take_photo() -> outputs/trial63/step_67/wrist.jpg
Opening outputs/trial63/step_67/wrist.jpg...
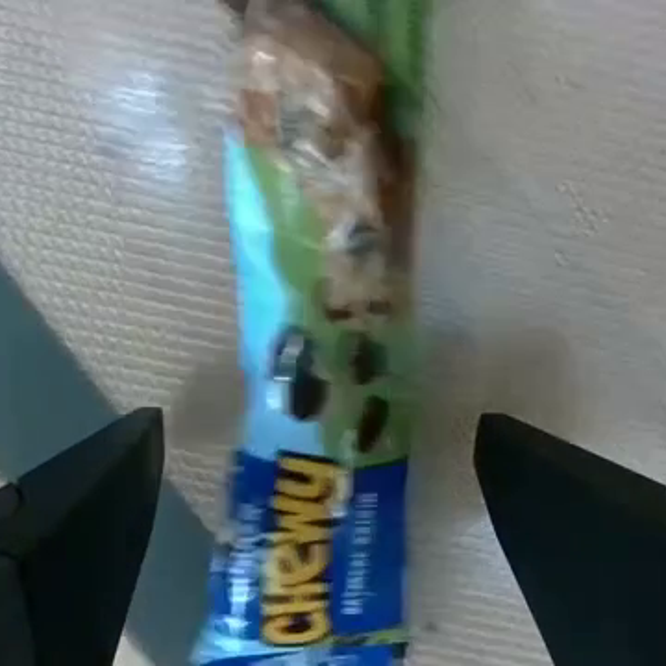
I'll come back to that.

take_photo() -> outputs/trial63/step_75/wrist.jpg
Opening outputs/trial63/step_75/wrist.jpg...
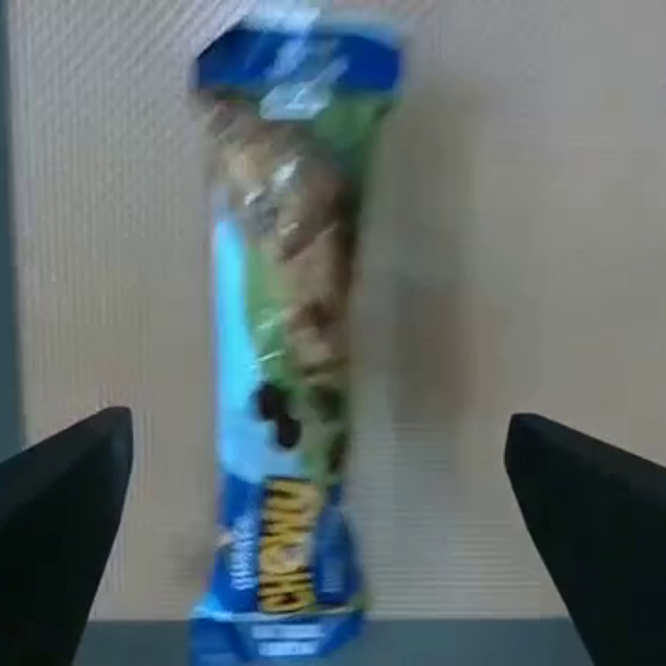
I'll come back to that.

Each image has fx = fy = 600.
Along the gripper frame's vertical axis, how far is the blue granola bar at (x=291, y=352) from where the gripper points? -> 0.9 centimeters up
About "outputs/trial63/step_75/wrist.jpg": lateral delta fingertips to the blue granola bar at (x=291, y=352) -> 0.7 centimeters left
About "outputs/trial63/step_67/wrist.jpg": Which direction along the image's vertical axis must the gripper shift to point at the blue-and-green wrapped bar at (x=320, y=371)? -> up
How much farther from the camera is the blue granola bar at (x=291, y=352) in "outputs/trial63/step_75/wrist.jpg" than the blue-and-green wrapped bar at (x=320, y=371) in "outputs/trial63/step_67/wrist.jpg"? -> 2.7 centimeters
